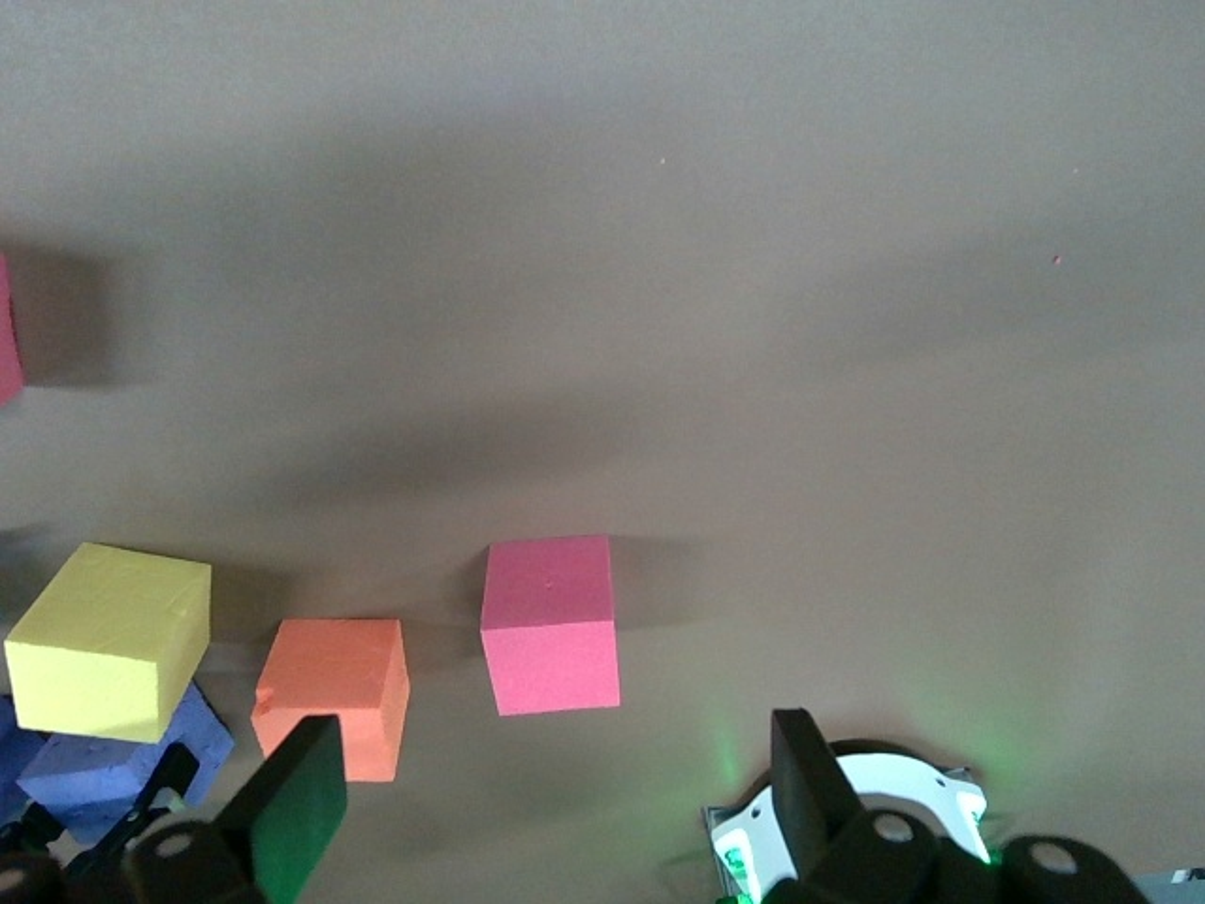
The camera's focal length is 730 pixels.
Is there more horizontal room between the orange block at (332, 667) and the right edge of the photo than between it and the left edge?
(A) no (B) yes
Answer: B
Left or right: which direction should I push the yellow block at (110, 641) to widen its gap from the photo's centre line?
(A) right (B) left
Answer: B
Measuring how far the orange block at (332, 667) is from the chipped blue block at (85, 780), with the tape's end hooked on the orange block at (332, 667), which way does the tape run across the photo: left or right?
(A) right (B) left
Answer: B
